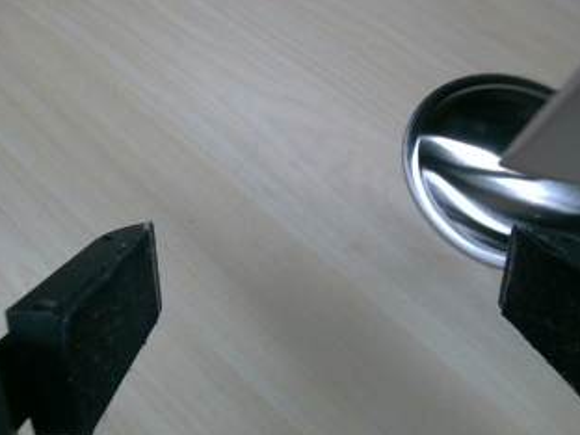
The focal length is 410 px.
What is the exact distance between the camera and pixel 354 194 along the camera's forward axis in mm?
262

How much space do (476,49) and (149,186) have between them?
26.1 centimetres

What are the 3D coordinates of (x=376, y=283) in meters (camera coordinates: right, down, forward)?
(0.052, 0.040, 0.242)

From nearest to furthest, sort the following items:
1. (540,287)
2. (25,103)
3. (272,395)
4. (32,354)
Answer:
(32,354) → (540,287) → (272,395) → (25,103)

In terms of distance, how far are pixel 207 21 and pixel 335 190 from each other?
170mm

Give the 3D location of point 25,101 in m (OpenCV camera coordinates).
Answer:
(-0.186, -0.082, 0.284)

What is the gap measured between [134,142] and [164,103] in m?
0.036

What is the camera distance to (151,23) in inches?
12.17

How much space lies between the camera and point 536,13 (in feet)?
1.047

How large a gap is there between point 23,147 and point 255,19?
190 millimetres

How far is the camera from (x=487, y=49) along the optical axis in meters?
0.306

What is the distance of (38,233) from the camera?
0.820ft

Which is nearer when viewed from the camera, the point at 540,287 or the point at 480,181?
the point at 540,287

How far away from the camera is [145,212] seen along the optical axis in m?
0.255

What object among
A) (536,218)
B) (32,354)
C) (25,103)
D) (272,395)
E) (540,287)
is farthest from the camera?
(25,103)

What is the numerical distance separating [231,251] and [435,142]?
0.155 m

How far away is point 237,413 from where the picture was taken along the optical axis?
21.6 centimetres

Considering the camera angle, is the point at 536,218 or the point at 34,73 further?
the point at 34,73

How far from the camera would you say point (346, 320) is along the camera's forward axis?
0.234 meters

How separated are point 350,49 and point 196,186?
15.6 cm

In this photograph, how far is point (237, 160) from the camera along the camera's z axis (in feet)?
0.881

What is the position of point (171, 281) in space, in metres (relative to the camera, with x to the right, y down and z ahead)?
(-0.070, 0.038, 0.240)

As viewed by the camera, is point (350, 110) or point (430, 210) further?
point (350, 110)
